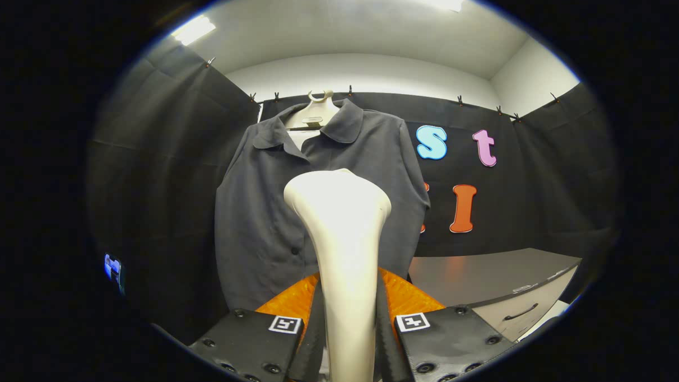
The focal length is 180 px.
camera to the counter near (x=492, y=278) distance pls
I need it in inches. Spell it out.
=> ten inches
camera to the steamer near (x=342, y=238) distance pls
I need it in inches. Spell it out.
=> five inches
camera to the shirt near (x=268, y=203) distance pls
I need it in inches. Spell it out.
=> fourteen inches
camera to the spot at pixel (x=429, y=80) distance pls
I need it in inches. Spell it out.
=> fifty-one inches
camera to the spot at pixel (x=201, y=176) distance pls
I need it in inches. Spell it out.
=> twenty-nine inches
